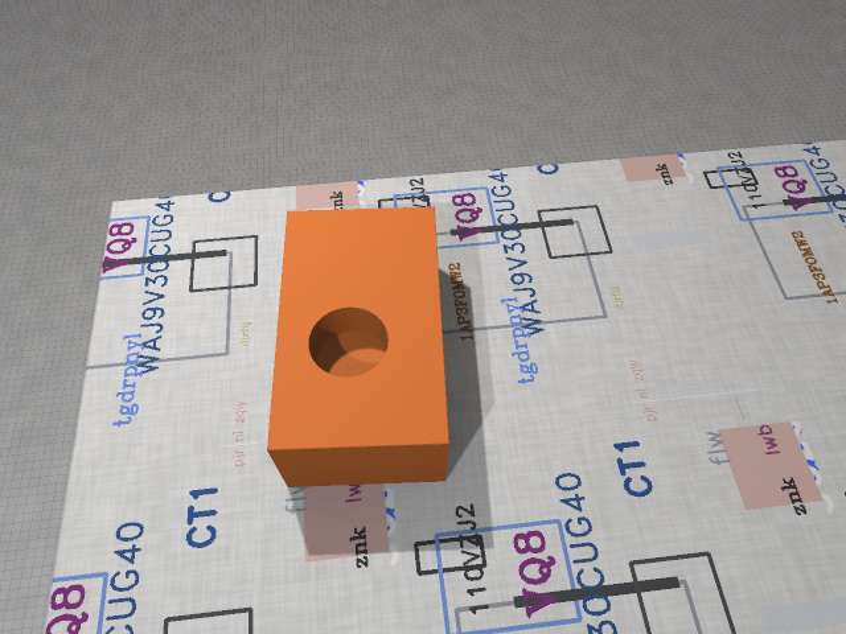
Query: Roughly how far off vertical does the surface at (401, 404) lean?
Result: 90 deg
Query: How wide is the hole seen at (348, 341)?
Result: 2.2 inches
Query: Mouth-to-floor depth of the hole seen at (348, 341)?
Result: 1.3 inches
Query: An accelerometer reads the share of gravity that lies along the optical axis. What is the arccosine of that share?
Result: 31 deg
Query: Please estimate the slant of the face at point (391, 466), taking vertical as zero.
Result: 0 deg
